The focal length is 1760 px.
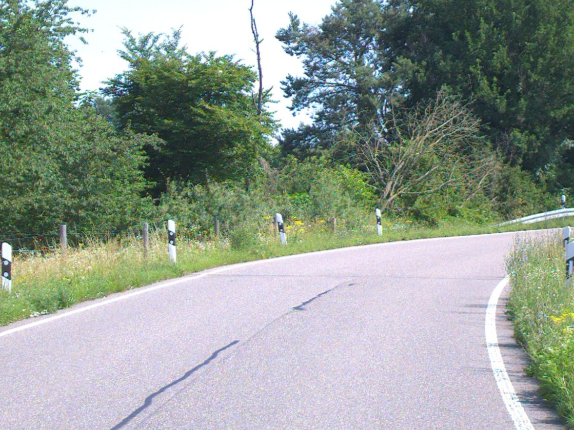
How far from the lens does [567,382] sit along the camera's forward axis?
42.8 ft

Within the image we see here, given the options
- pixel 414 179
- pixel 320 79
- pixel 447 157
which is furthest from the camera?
pixel 320 79

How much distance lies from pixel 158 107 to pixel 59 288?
41.1 m

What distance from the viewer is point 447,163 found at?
228 ft

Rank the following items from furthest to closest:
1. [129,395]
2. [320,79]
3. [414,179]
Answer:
[320,79] → [414,179] → [129,395]

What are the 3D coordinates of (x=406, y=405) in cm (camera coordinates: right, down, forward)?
(90, 143, 1322)

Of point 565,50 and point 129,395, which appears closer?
point 129,395

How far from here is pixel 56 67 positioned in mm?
52958

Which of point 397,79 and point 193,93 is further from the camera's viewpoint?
point 397,79

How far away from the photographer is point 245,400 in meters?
13.4

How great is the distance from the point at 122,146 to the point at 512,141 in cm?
2760

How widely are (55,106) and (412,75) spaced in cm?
2759

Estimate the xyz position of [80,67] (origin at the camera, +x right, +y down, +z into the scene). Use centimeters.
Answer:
(-676, -481, 5754)

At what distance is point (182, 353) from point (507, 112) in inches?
2383

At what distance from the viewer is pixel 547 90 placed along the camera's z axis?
252 feet

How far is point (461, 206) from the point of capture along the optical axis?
67.8 meters

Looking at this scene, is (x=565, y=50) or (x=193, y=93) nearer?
(x=193, y=93)

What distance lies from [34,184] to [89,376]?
38.4 m

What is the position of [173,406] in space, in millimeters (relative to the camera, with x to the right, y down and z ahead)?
(-833, 1398, 12868)

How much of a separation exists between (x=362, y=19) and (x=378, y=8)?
843 mm

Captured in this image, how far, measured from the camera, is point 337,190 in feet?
193

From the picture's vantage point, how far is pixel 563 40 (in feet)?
250

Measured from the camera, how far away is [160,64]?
203 feet
